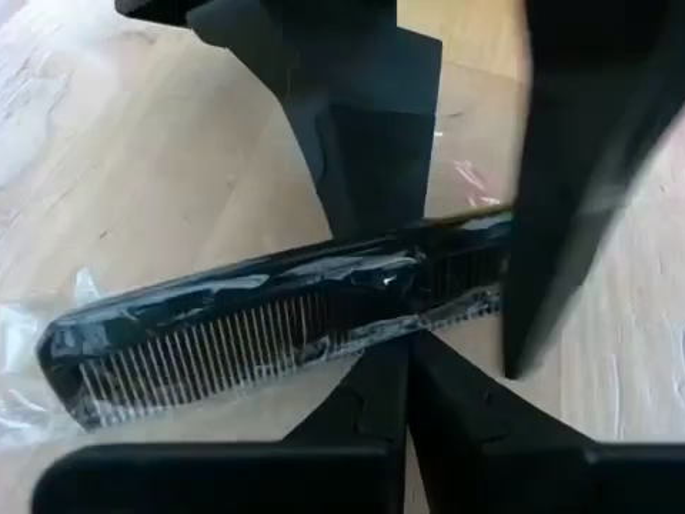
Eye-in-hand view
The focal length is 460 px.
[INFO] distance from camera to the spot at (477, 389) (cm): 7.3
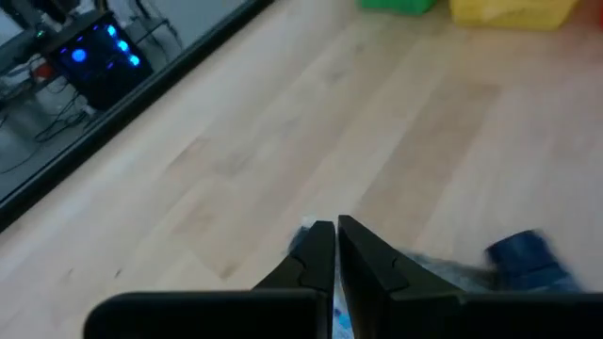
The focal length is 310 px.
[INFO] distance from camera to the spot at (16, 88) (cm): 230.3
